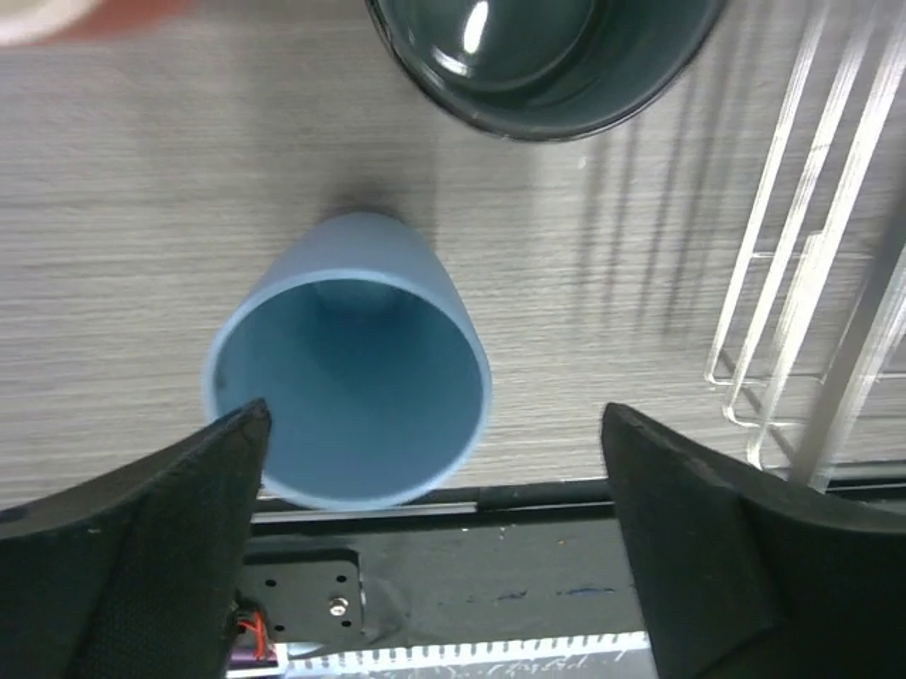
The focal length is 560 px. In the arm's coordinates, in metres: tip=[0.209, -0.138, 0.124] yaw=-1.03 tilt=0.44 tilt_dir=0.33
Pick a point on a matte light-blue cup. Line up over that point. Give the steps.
Matte light-blue cup: pixel (354, 338)
Spot straight below the gripper: (418, 279)
Gap right in the image ≈ -0.029 m
Gap up in the image ≈ -0.021 m
Image right, in the arm's axes = (cos(yaw), sin(yaw)) = (cos(-1.03), sin(-1.03)) = (0.515, -0.857)
Image up, in the arm's axes = (-sin(yaw), cos(yaw)) = (0.857, 0.515)
Move = gap right * image right + gap up * image up = -0.029 * (0.515, -0.857) + (-0.021) * (0.857, 0.515) = (-0.033, 0.014) m
New position = tip + move = (0.209, -0.138) + (-0.033, 0.014) = (0.176, -0.124) m
Length of the move = sqrt((-0.033)^2 + 0.014^2) = 0.036 m
Already lined up (within 0.02 m)? 0.036 >= 0.02, so no
